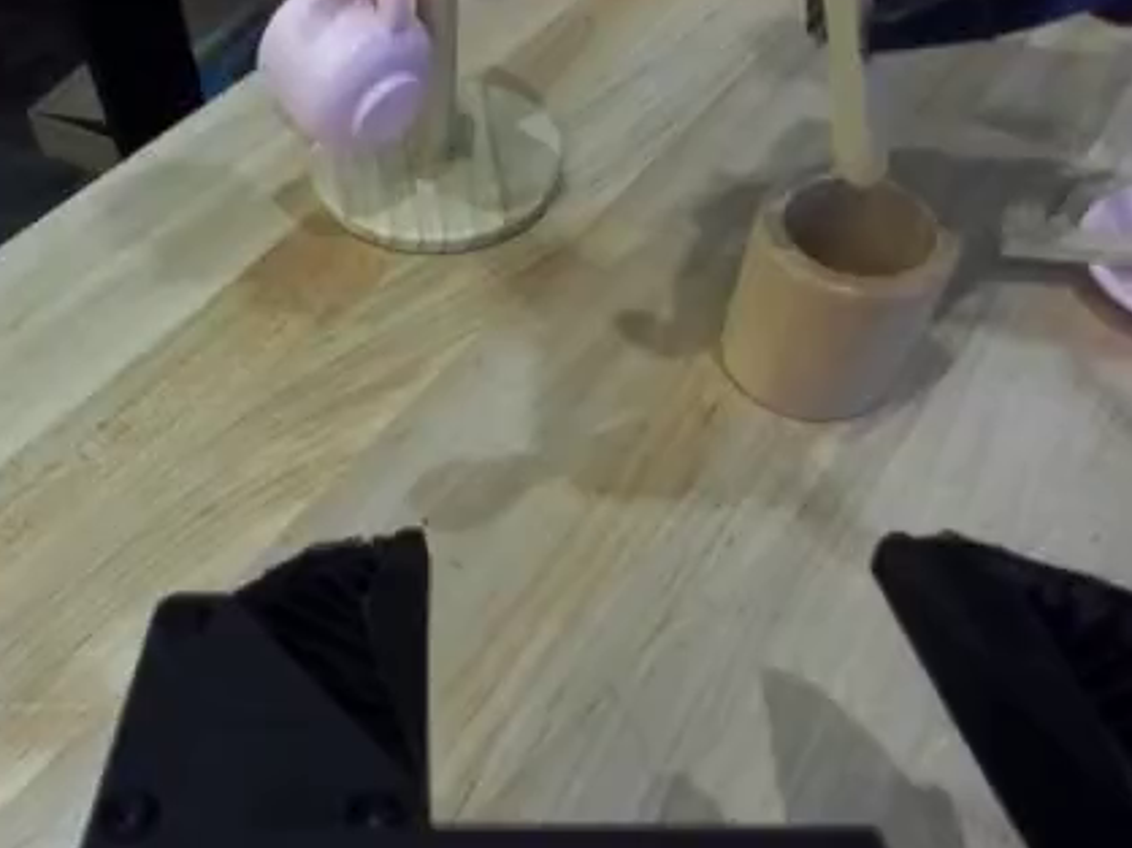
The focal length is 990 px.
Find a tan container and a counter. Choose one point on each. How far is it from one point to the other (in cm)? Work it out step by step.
Tan container: pixel (838, 291), depth ~ 27.8 cm
Counter: pixel (60, 526), depth ~ 30.8 cm
Offset in the image plane ~ 24.0 cm
Depth offset = 30.8 - 27.8 = 3.0 cm
Distance = sqrt(offset in the image plane**2 + depth offset**2) = sqrt(24.0**2 + 3.0**2) = 24.2 cm
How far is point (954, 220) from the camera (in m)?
0.374
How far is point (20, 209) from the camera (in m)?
1.725
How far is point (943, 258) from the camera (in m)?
0.283
